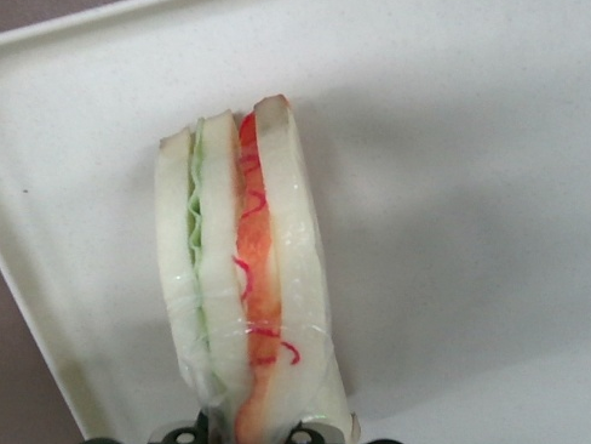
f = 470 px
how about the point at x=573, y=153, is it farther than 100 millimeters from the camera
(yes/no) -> yes
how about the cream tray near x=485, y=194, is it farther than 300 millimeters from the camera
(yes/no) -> no
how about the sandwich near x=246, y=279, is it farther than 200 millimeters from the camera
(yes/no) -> no
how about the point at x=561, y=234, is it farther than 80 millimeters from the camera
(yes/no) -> yes
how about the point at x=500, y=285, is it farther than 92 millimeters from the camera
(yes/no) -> yes
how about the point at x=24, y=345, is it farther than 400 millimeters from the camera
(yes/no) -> no
